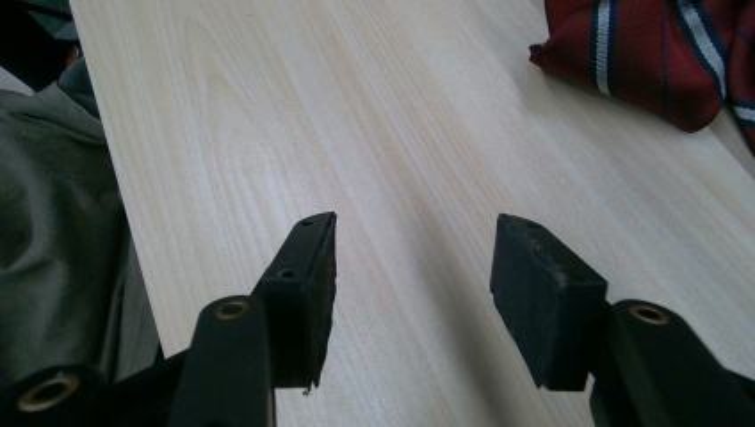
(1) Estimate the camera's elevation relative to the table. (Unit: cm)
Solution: 15.2 cm.
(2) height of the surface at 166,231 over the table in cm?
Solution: 0.0 cm.
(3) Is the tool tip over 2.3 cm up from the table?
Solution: Yes.
